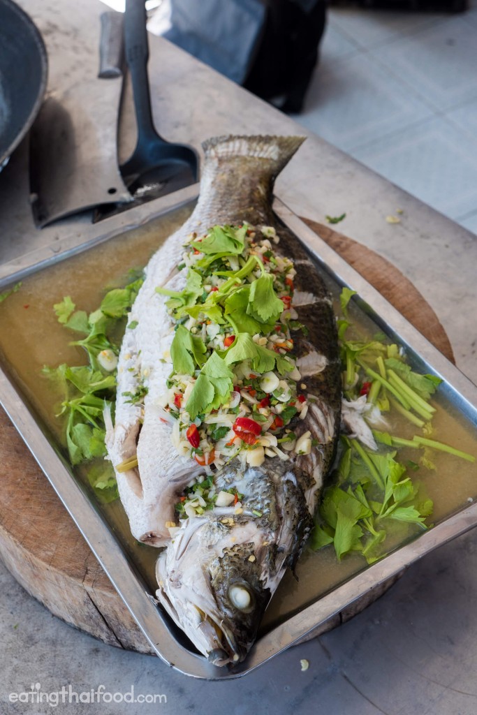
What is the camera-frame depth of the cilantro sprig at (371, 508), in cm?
107.5
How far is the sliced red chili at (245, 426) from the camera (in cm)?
102.5
